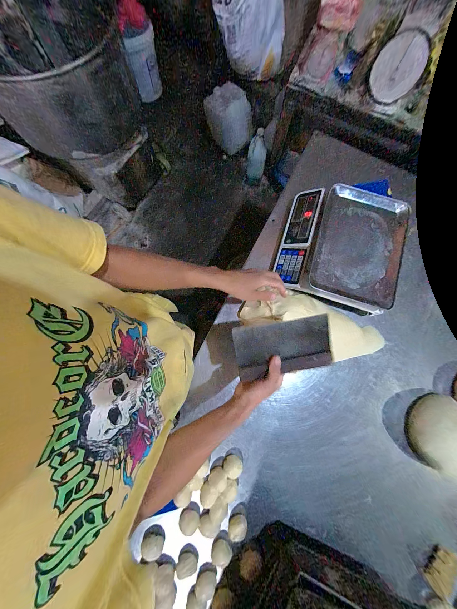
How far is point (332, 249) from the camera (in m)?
0.532
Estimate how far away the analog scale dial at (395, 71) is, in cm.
76.4
